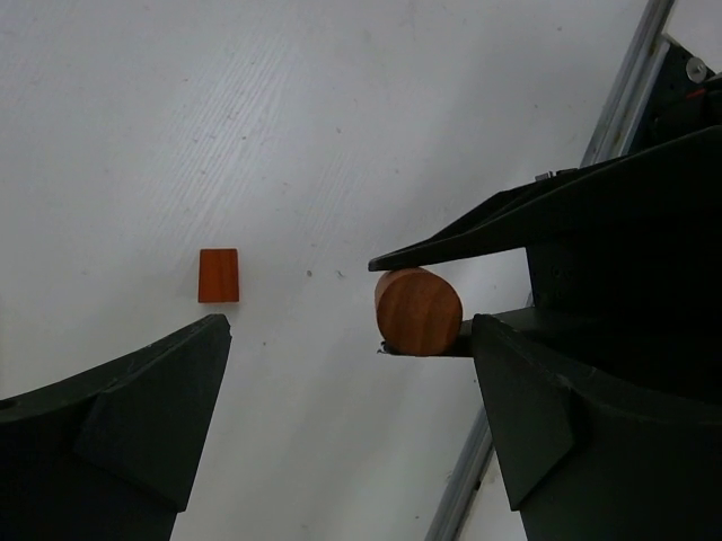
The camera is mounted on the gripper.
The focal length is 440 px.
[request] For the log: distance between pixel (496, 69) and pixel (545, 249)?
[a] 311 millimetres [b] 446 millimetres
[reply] [a]
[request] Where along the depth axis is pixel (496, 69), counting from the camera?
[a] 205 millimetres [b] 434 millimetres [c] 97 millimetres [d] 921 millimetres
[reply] [b]
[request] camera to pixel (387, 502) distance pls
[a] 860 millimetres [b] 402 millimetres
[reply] [b]
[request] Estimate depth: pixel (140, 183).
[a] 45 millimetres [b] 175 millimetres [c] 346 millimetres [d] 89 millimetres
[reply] [c]
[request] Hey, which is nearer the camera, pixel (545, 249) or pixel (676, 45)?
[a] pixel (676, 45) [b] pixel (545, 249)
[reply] [b]
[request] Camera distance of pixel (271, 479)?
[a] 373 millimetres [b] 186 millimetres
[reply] [a]
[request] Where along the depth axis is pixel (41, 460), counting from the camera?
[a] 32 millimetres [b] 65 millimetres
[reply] [b]
